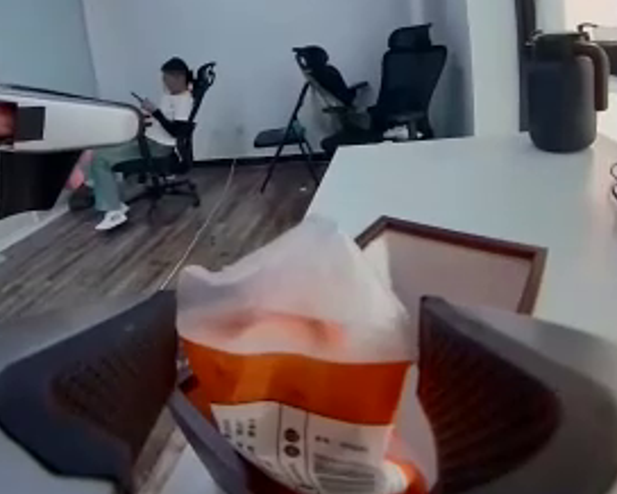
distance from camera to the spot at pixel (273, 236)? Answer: About 6.9 feet
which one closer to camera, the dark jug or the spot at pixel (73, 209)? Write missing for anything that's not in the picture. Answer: The dark jug
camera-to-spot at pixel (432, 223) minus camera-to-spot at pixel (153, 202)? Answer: About -6.9 feet
